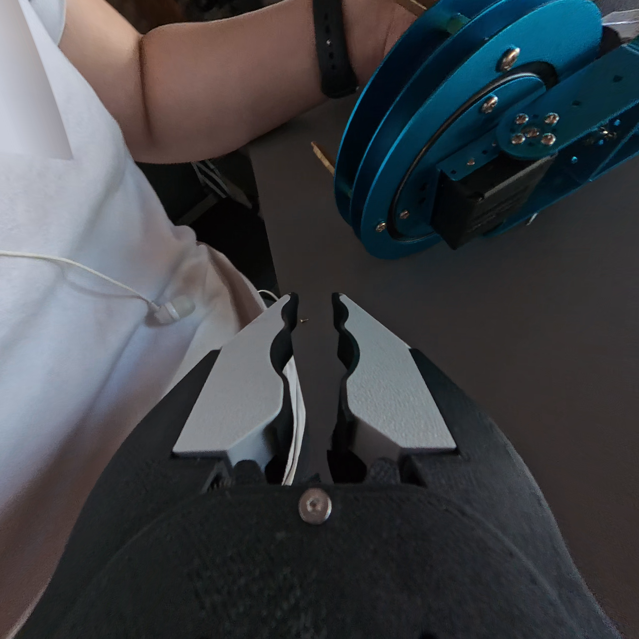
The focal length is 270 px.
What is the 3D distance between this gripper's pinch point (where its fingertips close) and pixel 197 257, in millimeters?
133

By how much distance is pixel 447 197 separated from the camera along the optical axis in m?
0.125

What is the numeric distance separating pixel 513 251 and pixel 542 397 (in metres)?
0.096

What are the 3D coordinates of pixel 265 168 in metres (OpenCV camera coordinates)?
(-0.050, -0.140, 0.249)

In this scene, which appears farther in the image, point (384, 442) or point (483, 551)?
point (384, 442)

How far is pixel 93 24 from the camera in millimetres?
208

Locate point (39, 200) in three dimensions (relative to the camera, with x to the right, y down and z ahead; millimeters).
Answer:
(-136, -58, 131)

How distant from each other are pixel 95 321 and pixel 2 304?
0.038m

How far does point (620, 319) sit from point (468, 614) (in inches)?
7.90

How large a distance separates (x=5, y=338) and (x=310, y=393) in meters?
0.151

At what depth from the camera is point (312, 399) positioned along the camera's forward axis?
176 mm

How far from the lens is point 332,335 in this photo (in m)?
0.187

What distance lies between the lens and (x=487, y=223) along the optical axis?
0.451 feet

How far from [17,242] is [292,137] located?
0.221 m

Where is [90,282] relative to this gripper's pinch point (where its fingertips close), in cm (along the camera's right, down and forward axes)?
(-13.0, -0.8, 0.1)

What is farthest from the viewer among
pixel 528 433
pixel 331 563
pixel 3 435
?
pixel 528 433

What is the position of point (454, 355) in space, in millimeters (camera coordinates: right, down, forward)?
(85, 23, 169)

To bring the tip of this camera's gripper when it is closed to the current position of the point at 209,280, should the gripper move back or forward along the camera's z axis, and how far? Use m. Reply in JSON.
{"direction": "forward", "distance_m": 0.070}

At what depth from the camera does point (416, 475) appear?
0.059 m

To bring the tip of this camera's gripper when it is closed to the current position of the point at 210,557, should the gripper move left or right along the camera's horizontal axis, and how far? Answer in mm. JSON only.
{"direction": "left", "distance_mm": 16}

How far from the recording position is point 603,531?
131mm

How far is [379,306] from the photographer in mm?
188

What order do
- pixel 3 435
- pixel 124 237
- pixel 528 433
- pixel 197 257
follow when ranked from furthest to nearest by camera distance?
pixel 197 257, pixel 124 237, pixel 528 433, pixel 3 435

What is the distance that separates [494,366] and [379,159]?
13.5 centimetres

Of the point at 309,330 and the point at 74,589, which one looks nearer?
the point at 74,589

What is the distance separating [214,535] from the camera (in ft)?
0.152
